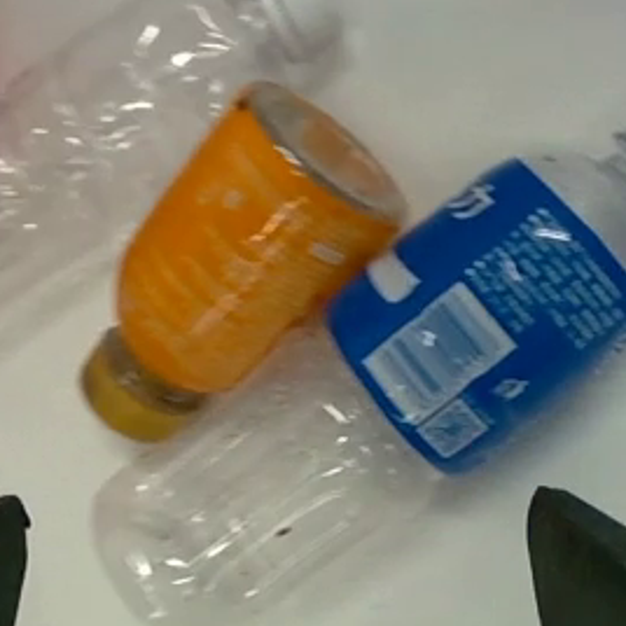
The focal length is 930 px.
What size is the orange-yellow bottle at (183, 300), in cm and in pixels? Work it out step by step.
Physical size ≈ 12.3 cm
Edges: (86, 398), (349, 136)
Size in the image = √((349 - 86)² + (398 - 136)²) = 371 px
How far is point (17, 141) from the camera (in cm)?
33.7
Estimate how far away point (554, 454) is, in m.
0.278
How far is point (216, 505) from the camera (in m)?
0.288
